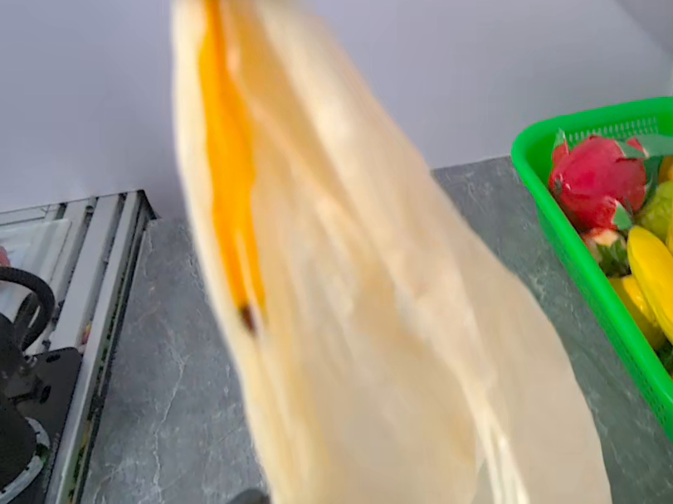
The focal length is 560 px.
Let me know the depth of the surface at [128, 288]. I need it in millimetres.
654 millimetres
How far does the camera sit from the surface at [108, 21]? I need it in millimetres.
635 millimetres
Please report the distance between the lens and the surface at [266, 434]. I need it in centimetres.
10 centimetres
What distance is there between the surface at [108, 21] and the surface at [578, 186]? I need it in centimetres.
49 centimetres
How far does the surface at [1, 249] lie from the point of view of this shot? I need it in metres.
0.72 metres
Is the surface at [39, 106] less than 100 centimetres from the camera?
Yes
